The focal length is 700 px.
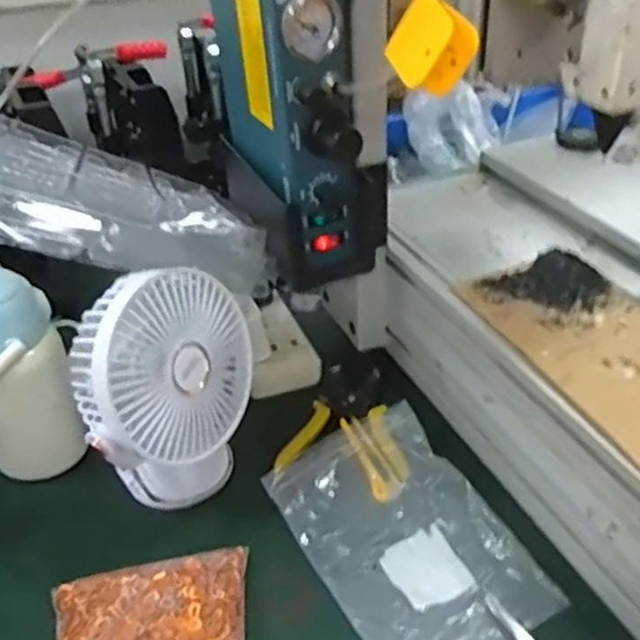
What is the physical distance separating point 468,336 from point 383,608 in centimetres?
22.0

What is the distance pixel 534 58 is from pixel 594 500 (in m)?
0.310

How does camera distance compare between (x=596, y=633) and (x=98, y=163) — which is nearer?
(x=596, y=633)

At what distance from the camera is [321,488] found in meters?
0.583

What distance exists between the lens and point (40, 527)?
0.587m

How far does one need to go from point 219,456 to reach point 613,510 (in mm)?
326

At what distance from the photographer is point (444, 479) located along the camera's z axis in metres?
0.572

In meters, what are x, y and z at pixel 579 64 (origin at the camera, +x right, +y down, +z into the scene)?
(0.168, -0.165, 0.465)

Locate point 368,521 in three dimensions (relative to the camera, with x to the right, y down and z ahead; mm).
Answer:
(40, 164, 558)

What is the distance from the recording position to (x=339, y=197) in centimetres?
59.0

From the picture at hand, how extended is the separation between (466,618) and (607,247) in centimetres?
35.2

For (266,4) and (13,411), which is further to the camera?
(13,411)

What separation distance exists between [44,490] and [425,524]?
0.337 m

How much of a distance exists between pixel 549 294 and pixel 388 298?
166mm

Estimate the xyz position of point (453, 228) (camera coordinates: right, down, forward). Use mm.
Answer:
(128, -86, 672)

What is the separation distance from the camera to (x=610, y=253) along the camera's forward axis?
627 mm

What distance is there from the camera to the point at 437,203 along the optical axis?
72.1cm

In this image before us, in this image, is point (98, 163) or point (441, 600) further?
point (98, 163)

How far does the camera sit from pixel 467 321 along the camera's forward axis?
561 mm

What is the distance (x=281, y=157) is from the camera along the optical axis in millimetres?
566

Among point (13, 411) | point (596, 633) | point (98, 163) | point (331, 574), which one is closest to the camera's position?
point (596, 633)

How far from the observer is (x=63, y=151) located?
739mm

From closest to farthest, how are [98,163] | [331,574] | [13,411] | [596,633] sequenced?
1. [596,633]
2. [331,574]
3. [13,411]
4. [98,163]
